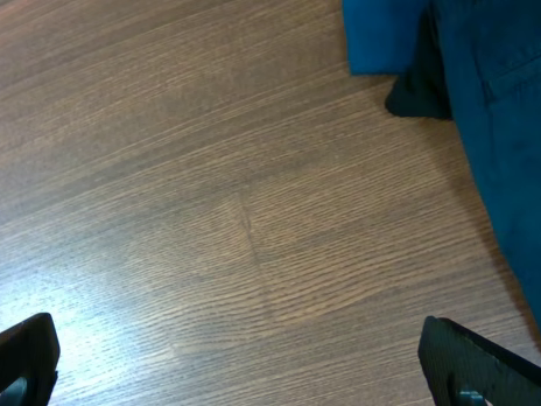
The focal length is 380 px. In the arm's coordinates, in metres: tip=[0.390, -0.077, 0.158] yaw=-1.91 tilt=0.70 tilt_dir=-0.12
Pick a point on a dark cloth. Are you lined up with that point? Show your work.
Dark cloth: at (532, 37)
Going straight down, the gripper lands at: (293, 309)
Offset right in the picture ≈ 0.150 m
Offset up in the picture ≈ 0.158 m
Picture right, in the arm's axes = (cos(yaw), sin(yaw)) = (cos(-1.91), sin(-1.91)) = (-0.333, -0.943)
Picture up, in the arm's axes = (-sin(yaw), cos(yaw)) = (0.943, -0.333)
Move = offset right × picture right + offset up × picture up = 0.150 × (-0.333, -0.943) + 0.158 × (0.943, -0.333) = (0.099, -0.194) m
New position = tip + move = (0.390, -0.077) + (0.099, -0.194) = (0.489, -0.271) m
Distance to move = √(0.099² + (-0.194)²) = 0.218 m
Lined up (within 0.02 m)? 0.218 ≥ 0.02, so no
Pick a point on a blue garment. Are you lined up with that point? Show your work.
Blue garment: at (381, 8)
Going straight down, the gripper lands at: (293, 309)
Offset right in the picture ≈ 0.073 m
Offset up in the picture ≈ 0.216 m
Picture right, in the arm's axes = (cos(yaw), sin(yaw)) = (cos(-1.91), sin(-1.91)) = (-0.333, -0.943)
Picture up, in the arm's axes = (-sin(yaw), cos(yaw)) = (0.943, -0.333)
Move = offset right × picture right + offset up × picture up = 0.073 × (-0.333, -0.943) + 0.216 × (0.943, -0.333) = (0.179, -0.141) m
New position = tip + move = (0.390, -0.077) + (0.179, -0.141) = (0.569, -0.218) m
Distance to move = √(0.179² + (-0.141)²) = 0.228 m
Lined up (within 0.02 m)? 0.228 ≥ 0.02, so no
